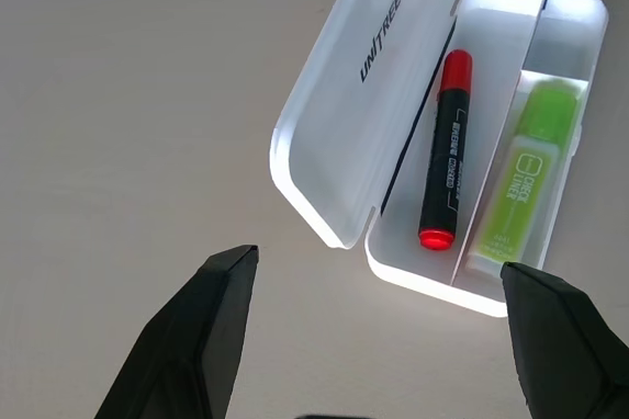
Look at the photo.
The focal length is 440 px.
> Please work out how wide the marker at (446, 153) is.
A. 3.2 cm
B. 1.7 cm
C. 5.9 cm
B
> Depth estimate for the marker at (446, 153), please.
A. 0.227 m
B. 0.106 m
A
